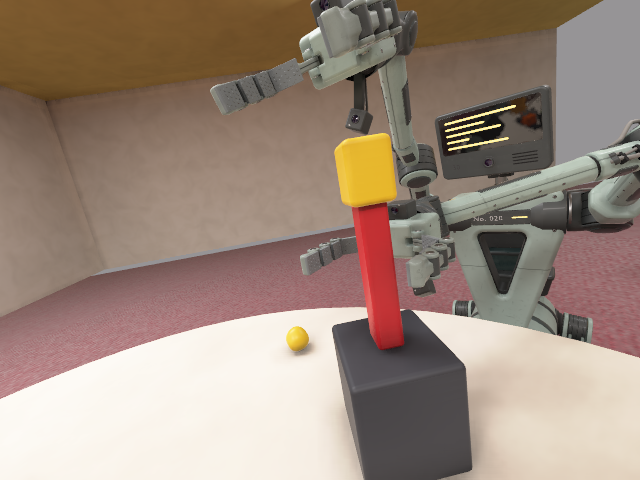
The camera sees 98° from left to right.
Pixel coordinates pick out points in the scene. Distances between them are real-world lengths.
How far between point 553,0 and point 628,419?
6993 millimetres

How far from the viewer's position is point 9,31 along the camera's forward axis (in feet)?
10.443

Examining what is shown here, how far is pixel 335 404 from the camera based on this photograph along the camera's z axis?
378 mm

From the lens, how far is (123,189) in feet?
18.103

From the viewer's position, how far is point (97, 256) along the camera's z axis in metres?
5.642

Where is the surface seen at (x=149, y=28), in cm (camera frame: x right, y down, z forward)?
(-218.1, -270.5, 355.6)

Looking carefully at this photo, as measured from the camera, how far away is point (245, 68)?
517.6cm

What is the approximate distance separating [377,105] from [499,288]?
5.696m

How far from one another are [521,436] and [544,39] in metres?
8.358

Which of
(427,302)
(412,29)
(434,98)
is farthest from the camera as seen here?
(434,98)

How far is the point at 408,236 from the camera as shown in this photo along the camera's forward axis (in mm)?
343

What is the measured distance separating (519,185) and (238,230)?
19.222 feet

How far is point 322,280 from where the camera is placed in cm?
299.9

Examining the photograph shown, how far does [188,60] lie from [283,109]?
5.807ft

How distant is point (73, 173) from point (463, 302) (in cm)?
697.7

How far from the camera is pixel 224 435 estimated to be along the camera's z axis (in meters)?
0.360

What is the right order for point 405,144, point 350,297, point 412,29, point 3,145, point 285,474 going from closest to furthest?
point 285,474, point 412,29, point 405,144, point 350,297, point 3,145

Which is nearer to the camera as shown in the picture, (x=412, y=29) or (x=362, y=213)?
(x=362, y=213)

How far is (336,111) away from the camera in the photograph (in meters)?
5.655

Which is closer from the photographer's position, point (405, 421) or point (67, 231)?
point (405, 421)

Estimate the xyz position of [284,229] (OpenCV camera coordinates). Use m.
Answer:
(-0.767, -0.227, 6.008)

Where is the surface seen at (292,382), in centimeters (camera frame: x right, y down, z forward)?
(-4.3, 22.3, 43.5)

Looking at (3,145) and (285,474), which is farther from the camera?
(3,145)
